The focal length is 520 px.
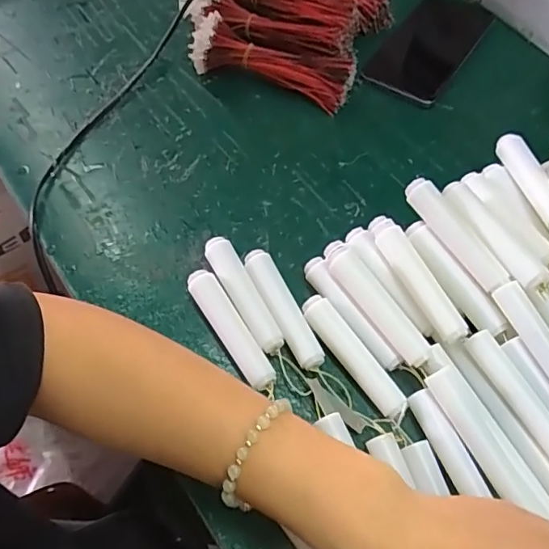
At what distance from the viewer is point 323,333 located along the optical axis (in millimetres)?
336

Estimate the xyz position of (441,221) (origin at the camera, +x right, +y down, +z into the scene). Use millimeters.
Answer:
(110, -34, 343)

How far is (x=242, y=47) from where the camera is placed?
455 millimetres

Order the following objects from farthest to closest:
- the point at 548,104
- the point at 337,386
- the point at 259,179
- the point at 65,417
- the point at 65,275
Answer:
1. the point at 548,104
2. the point at 259,179
3. the point at 65,275
4. the point at 337,386
5. the point at 65,417

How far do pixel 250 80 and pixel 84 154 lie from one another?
0.519 ft

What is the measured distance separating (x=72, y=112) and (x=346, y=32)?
9.99 inches

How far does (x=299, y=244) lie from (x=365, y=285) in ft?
0.23

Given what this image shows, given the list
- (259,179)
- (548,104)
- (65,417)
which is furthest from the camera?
(548,104)

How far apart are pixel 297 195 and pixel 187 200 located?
0.09 metres

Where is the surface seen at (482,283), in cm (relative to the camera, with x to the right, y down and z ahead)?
(12.8, 0.6, 32.0)

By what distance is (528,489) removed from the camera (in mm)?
283

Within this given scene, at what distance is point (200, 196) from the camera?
16.10 inches

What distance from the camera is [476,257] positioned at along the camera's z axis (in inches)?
12.90

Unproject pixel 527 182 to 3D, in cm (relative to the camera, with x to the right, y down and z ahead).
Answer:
(17.1, -6.2, 35.4)

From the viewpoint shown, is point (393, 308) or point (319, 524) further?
point (393, 308)

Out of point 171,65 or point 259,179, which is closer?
point 259,179

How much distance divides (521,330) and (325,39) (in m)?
0.30

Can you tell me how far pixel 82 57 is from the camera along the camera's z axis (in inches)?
19.48

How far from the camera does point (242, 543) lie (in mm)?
279

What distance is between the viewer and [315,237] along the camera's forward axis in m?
0.39

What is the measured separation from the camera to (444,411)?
29.9cm

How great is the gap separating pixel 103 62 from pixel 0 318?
1.093 feet

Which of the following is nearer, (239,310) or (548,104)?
(239,310)
